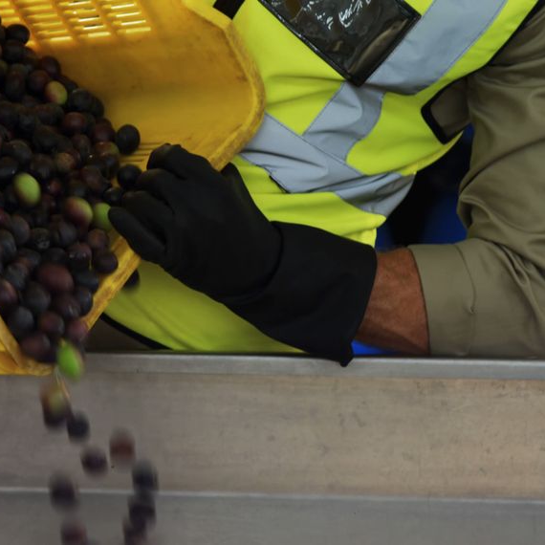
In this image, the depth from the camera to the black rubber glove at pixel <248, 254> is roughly 1.37 metres.
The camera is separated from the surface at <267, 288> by 1.39 metres.
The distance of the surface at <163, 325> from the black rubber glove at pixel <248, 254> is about 0.18 metres.
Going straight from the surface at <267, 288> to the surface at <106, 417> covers 0.17 metres.
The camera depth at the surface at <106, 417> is 1.37 metres.
